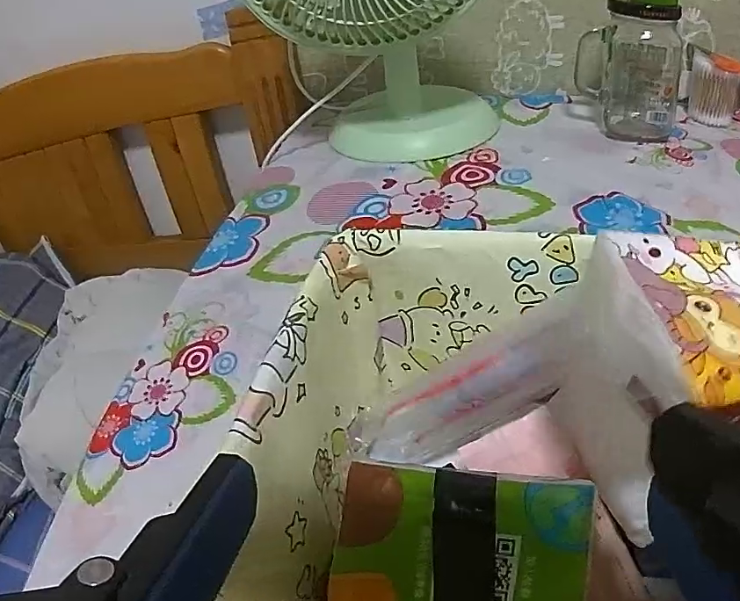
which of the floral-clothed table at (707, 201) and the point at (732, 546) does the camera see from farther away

The floral-clothed table at (707, 201).

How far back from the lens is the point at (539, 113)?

~542 millimeters.

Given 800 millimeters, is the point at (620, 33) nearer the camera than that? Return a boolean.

True

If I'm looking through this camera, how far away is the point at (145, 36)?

~619 millimeters.

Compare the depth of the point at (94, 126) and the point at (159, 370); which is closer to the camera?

The point at (159, 370).

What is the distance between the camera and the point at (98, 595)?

~68 millimeters.

